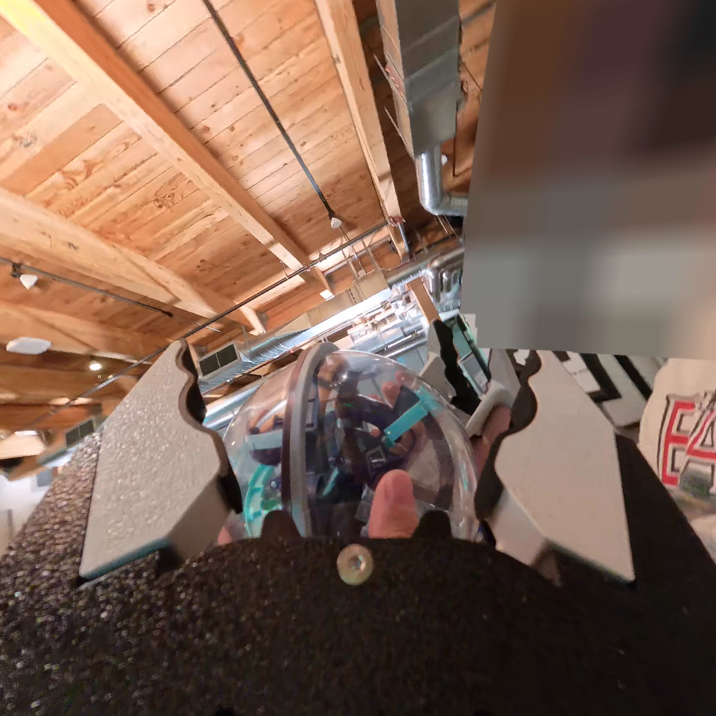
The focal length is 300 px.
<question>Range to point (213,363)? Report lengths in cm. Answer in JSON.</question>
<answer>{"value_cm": 427.3}</answer>
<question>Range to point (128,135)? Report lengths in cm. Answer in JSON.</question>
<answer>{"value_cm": 206.2}</answer>
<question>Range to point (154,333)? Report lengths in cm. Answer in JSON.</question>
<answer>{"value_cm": 433.2}</answer>
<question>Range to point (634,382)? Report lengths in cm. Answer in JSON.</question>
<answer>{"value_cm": 73.0}</answer>
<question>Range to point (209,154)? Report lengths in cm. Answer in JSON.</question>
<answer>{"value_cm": 230.5}</answer>
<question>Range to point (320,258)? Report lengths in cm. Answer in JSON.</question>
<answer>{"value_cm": 317.2}</answer>
